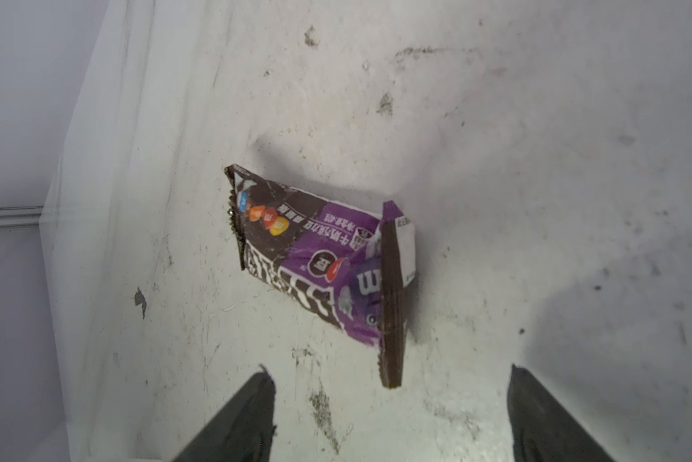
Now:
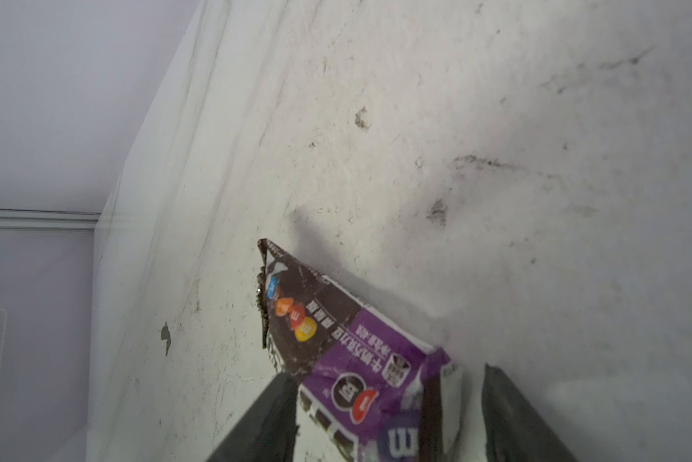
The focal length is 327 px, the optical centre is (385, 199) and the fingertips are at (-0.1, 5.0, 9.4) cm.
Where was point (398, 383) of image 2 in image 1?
[363, 245]
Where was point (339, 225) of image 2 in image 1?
[300, 141]
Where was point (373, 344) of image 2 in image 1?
[339, 224]
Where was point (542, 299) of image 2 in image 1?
[471, 152]
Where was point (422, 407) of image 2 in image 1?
[382, 251]
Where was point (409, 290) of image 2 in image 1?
[368, 179]
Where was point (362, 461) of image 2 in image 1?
[338, 305]
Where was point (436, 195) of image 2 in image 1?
[382, 90]
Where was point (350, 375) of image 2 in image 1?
[323, 252]
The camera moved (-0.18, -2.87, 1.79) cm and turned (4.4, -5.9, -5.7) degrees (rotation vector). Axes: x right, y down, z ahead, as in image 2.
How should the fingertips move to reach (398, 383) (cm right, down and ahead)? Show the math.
Same point in image 1: (363, 245)
Lens distortion: small
Without the rotation = (363, 245) rotated by (-4.4, 5.9, 5.7) degrees = (391, 270)
Shift in y = 270 - 383 = -113 px
Pixels from centre = 270 - 199 = 71 px
Depth = (focal length × move down - pixels from centre × move ahead) / shift = (327 × (-2.87) - 71 × 1.79) / (-113) = (-938.49 - 127.09) / (-113) = -1065.58 / (-113) = 9.4 cm
Right of the camera ≈ 0.4 cm
Down from the camera ≈ 4.9 cm
From the fingertips = (right, down, depth) - fingertips = (0.4, 4.9, 9.4) - (-0.1, 5.0, 9.4) = (0.5, -0.1, 0.0) cm
Would the fingertips close on that exact spot? yes
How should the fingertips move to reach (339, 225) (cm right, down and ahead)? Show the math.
Same point in image 1: (300, 141)
Lens distortion: small, but non-square pixels can throw off triangulation
Depth ≈ 14.9 cm
Right of the camera = (x - centre x) × depth / focal length = (339 - 385) × 14.9 / 327 = -2.1 cm
Down from the camera = (y - centre y) × depth / focal length = (225 - 199) × 14.9 / 327 = 1.2 cm
From the fingertips = (right, down, depth) - fingertips = (-2.1, 1.2, 14.9) - (-0.1, 5.0, 9.4) = (-2.0, -3.8, 5.5) cm
Would the fingertips close on that exact spot? no
